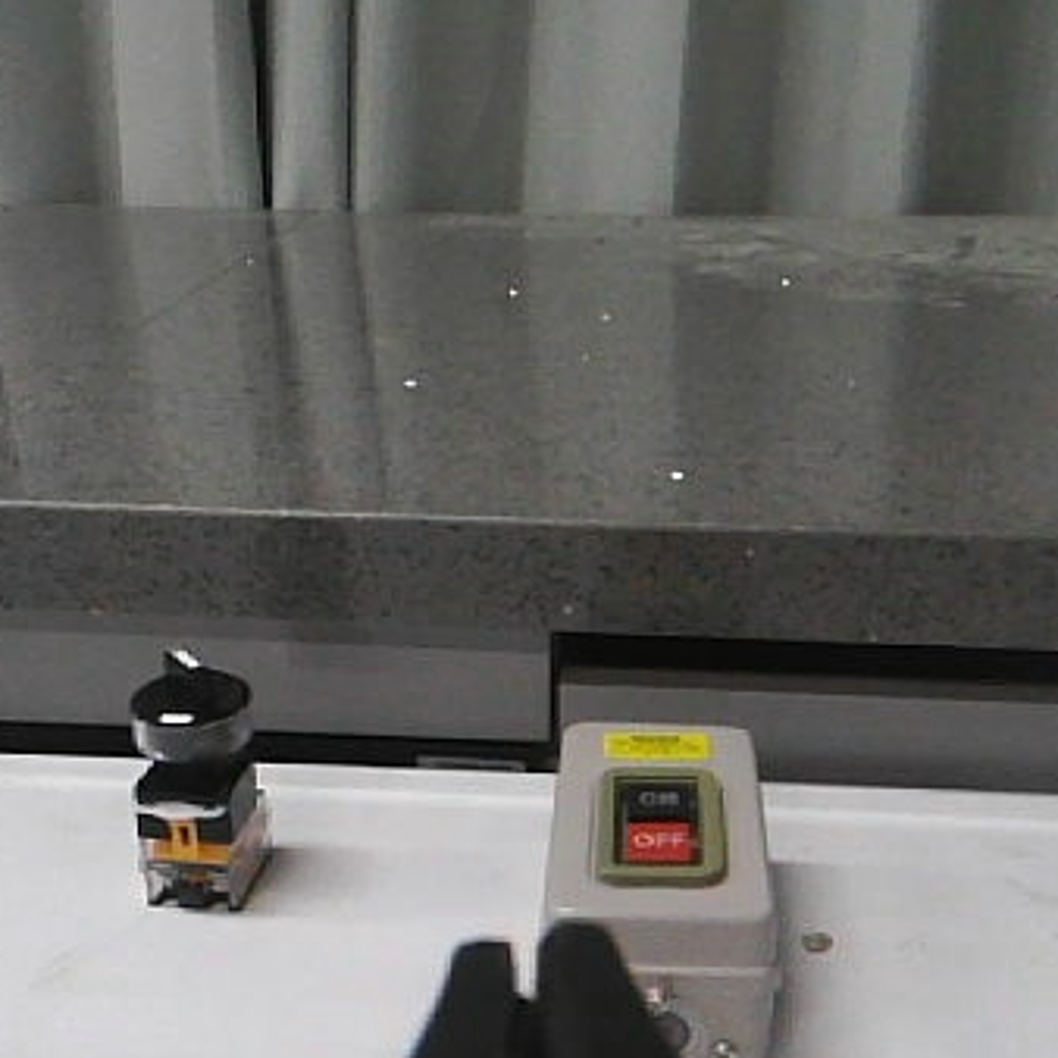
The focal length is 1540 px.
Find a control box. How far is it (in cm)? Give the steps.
Location: (658, 837)
Edge pixels: (546, 898), (771, 898)
Size in the image = 771 - 546 = 225 px
Actual size ≈ 5.5 cm
Distance = focal length × actual size / size in the image = 1540 × 5.5 / 225 = 37.6 cm
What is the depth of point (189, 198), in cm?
108.5
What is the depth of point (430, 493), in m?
0.518
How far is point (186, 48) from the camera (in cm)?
103.8
